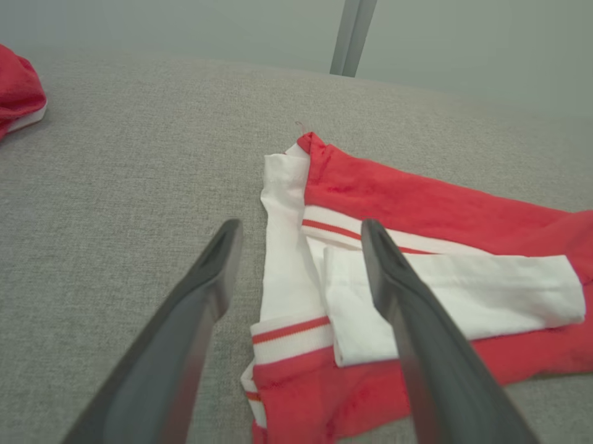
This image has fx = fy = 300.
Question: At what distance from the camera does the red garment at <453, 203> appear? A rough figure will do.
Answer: Looks like 20cm.

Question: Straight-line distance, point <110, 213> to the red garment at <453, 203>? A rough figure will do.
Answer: About 22cm, straight-line.

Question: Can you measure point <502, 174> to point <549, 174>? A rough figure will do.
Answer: Just about 6cm.

